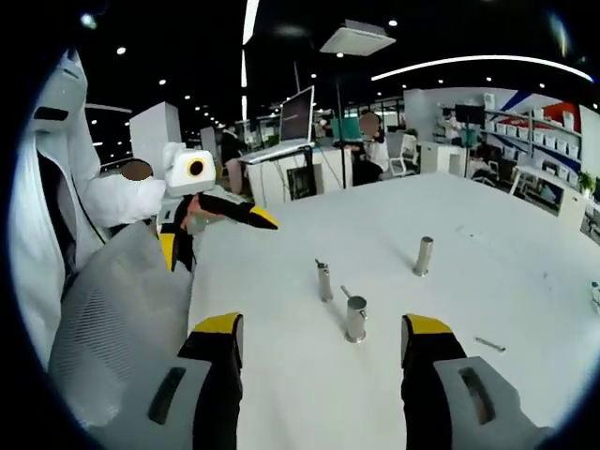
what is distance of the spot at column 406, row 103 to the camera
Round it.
453 centimetres
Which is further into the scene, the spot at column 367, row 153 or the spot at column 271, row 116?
the spot at column 271, row 116
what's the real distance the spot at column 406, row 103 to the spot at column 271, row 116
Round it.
388 centimetres
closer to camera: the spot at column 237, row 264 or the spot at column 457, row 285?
the spot at column 457, row 285
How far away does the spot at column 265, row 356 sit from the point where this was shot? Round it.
20 centimetres
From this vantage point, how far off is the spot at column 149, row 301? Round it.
23 centimetres
